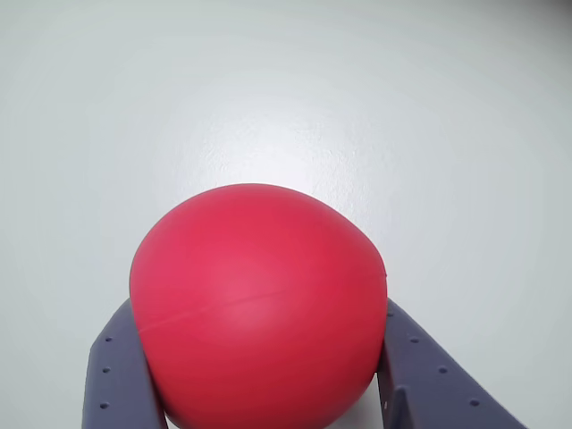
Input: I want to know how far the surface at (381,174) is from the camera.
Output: About 210 mm from the camera.
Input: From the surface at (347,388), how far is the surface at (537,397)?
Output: roughly 141 mm
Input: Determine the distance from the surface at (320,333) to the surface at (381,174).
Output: It comes to 127 mm.
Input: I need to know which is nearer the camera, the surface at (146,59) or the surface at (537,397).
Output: Closer: the surface at (537,397)
